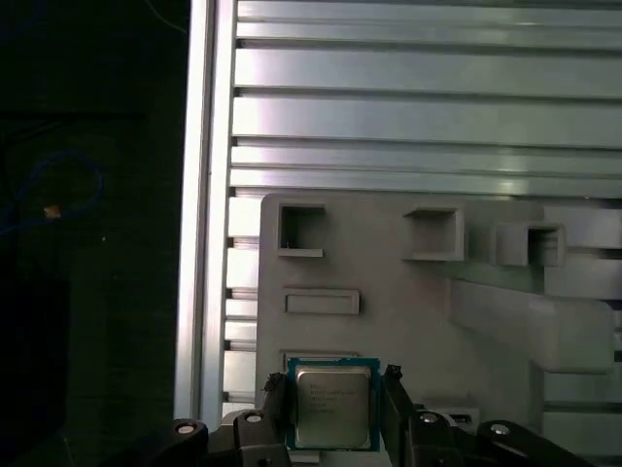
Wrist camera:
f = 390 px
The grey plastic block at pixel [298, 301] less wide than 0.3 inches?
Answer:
nope
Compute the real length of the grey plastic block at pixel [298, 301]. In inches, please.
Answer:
2.2 inches
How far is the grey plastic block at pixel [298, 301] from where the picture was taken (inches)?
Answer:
11.2 inches
